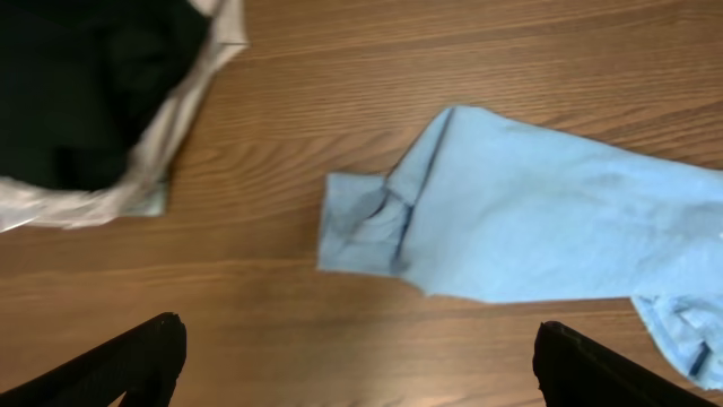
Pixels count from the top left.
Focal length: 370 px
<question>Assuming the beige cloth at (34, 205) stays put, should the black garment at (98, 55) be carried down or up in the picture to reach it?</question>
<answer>down</answer>
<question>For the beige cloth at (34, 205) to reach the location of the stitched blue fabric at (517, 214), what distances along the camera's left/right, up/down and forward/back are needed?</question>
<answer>right: 18.0 inches, down: 0.4 inches and forward: 1.6 inches</answer>
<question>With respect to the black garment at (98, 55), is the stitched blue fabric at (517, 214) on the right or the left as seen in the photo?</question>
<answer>right</answer>
